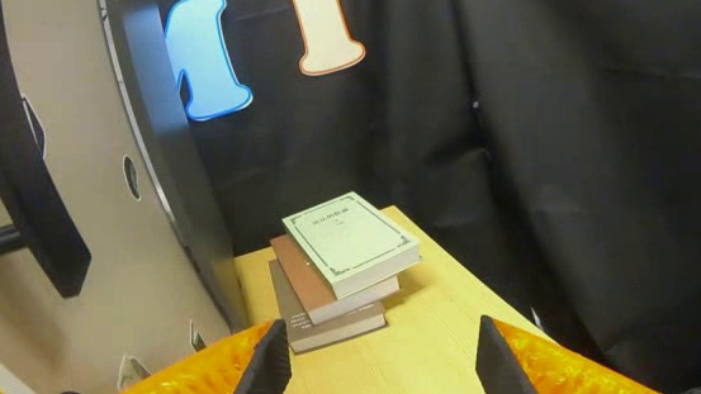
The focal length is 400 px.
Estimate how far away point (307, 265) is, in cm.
71.7
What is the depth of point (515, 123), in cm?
86.2
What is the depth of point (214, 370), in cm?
10.3
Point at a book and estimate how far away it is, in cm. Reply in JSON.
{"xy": [356, 246], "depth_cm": 67.8}
